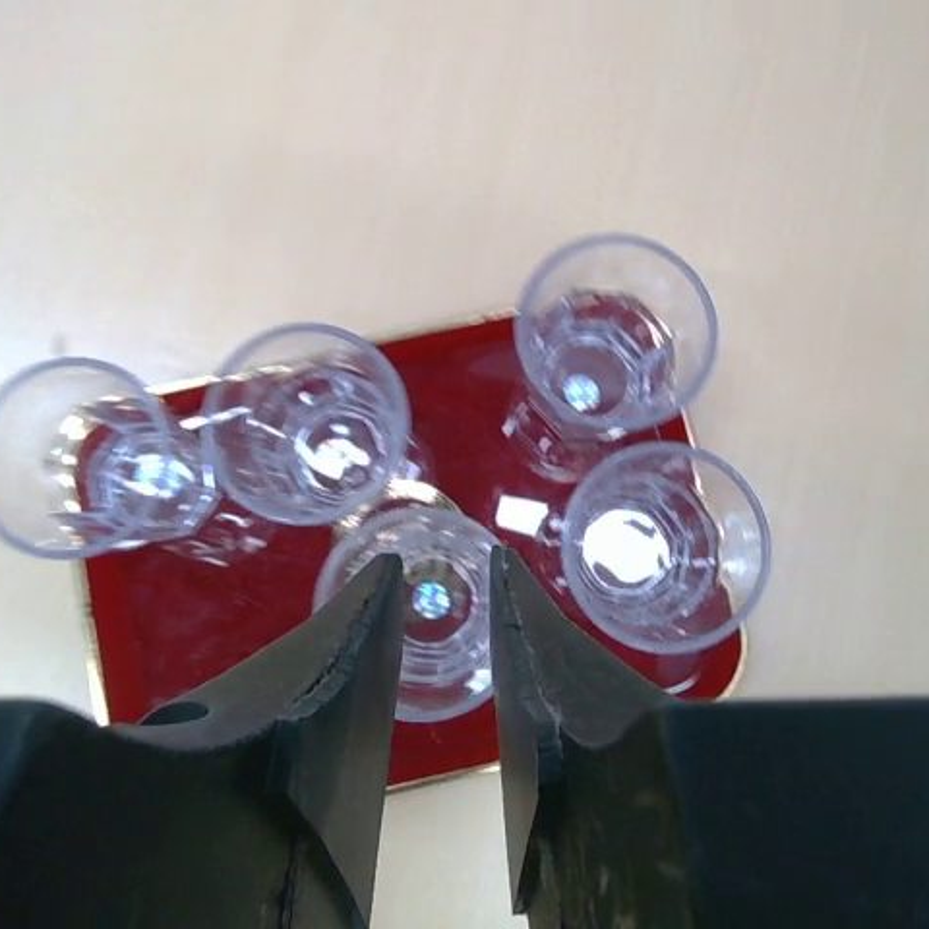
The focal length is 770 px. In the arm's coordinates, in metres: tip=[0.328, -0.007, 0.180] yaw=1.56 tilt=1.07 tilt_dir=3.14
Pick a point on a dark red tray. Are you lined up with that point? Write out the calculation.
Dark red tray: pixel (179, 618)
Spot straight below the gripper: (463, 594)
Gap right in the picture ~ -0.111 m
Gap up in the picture ~ -0.009 m
Picture right, in the arm's axes = (cos(yaw), sin(yaw)) = (cos(1.56), sin(1.56)) = (0.011, 1.000)
Picture up, in the arm's axes = (-sin(yaw), cos(yaw)) = (-1.000, 0.011)
Move = gap right * picture right + gap up * picture up = -0.111 * (0.011, 1.000) + (-0.009) * (-1.000, 0.011) = (0.008, -0.111) m
Goal = tip + move = (0.328, -0.007) + (0.008, -0.111) = (0.336, -0.118) m
Distance to move = sqrt(0.008**2 + (-0.111)**2) = 0.111 m
Lined up (within 0.02 m)? 0.111 >= 0.02, so no
